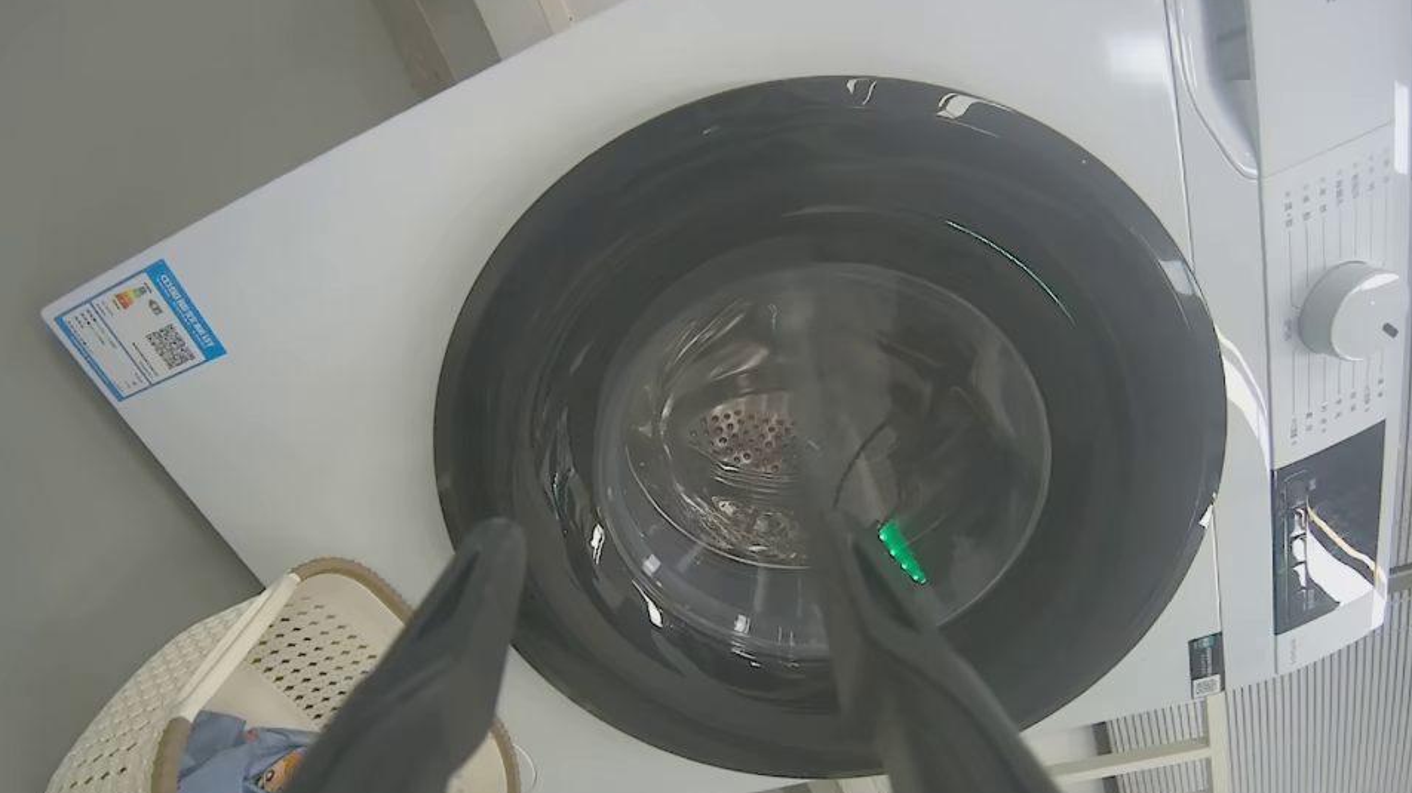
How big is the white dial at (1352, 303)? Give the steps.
Physical size: about 5.5 cm
Endpoints: (1338, 359), (1363, 263)
Size in the image = sqrt((1363 - 1338)^2 + (359 - 263)^2) = 99 px
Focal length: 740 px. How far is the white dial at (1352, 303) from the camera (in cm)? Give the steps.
Distance = focal length * physical size / size in the image = 740 * 5.5 / 99 = 41.1 cm
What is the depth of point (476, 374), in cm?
41.8
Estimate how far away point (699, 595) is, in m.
0.542
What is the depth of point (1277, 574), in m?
0.503
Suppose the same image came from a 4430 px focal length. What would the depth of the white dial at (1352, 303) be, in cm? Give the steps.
Distance = focal length * physical size / size in the image = 4430 * 5.5 / 99 = 246.1 cm
